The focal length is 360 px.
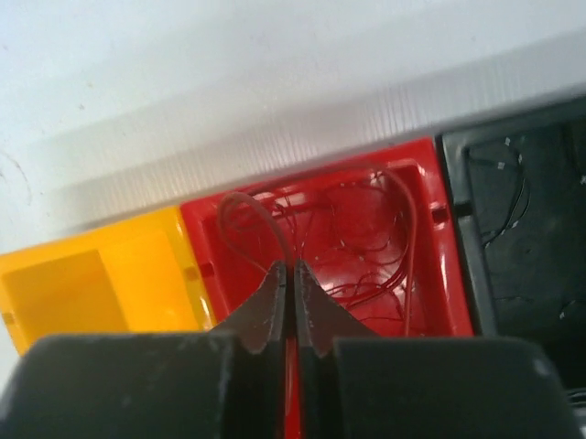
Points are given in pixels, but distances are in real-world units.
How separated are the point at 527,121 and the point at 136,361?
0.553ft

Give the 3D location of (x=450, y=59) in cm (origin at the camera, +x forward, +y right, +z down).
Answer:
(21.4, 9.4, -9.9)

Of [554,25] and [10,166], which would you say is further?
[10,166]

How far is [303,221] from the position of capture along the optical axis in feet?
0.77

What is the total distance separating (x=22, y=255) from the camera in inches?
7.32

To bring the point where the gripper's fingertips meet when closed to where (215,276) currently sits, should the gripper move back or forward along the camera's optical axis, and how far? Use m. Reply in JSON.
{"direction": "forward", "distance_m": 0.026}

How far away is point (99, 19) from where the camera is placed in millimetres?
234

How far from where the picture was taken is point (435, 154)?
0.498ft

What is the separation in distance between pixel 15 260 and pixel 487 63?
28.9 cm

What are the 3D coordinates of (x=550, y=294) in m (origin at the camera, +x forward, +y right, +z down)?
(0.231, 0.168, 0.046)

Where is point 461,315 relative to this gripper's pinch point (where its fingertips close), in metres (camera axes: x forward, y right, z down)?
(0.014, 0.079, 0.025)

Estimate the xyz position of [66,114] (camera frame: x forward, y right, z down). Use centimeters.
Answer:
(25.0, -16.1, -7.7)

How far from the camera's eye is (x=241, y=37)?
22.6cm

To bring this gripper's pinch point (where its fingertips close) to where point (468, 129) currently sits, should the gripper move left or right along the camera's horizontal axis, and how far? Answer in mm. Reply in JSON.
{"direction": "right", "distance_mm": 74}

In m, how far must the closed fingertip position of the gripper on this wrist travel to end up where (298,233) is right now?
0.09

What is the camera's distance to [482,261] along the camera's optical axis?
0.16 m

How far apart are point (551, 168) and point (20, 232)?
0.38 m

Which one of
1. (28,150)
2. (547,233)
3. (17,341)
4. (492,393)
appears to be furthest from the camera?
(28,150)

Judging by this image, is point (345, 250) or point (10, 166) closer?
point (345, 250)

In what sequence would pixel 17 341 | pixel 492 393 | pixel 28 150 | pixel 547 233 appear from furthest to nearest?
pixel 28 150
pixel 547 233
pixel 17 341
pixel 492 393

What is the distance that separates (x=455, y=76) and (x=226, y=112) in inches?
5.71

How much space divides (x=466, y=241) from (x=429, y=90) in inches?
4.34

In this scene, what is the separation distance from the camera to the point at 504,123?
0.15 meters

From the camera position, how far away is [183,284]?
0.18m

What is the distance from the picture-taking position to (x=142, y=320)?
0.27 m

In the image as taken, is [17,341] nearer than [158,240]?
Yes
